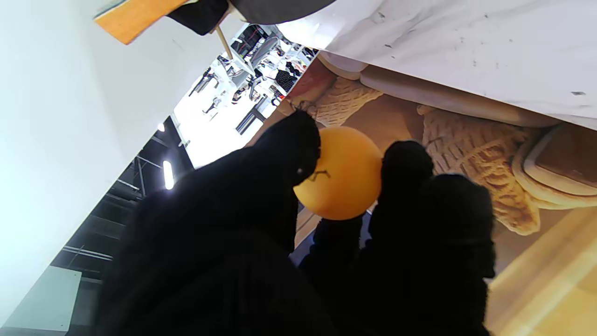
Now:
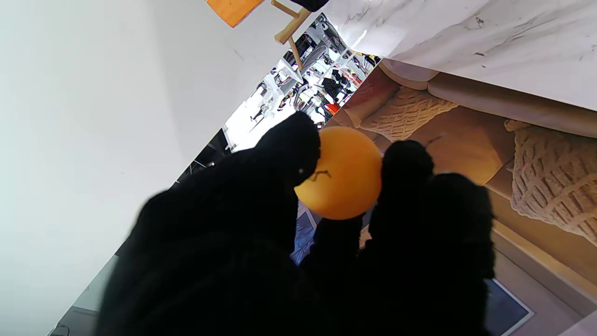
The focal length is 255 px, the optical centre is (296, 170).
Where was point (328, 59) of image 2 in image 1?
[280, 51]
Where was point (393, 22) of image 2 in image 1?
[316, 16]
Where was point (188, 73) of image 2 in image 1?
[121, 63]
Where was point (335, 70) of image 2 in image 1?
[288, 62]
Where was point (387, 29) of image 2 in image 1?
[312, 21]
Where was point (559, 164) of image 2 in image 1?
[455, 140]
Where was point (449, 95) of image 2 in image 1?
[376, 85]
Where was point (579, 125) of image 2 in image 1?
[469, 107]
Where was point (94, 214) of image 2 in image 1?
[22, 220]
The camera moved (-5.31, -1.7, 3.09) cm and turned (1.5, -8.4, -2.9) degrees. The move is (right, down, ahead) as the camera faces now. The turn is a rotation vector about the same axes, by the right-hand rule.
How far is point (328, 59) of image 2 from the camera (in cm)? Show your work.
In image 1: (280, 51)
Lens distortion: small
Corrected for the turn = (280, 51) rotated by (-1.5, 8.4, 2.9) degrees = (323, 59)
Disparity in x = 323 − 328 = -5 px, too small to triangulate
Depth ≈ 354.2 cm
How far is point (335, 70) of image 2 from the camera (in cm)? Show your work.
In image 1: (288, 62)
Lens distortion: small
Corrected for the turn = (288, 62) rotated by (-1.5, 8.4, 2.9) degrees = (331, 70)
Disparity in x = 331 − 335 = -4 px, too small to triangulate
Depth ≈ 358.7 cm
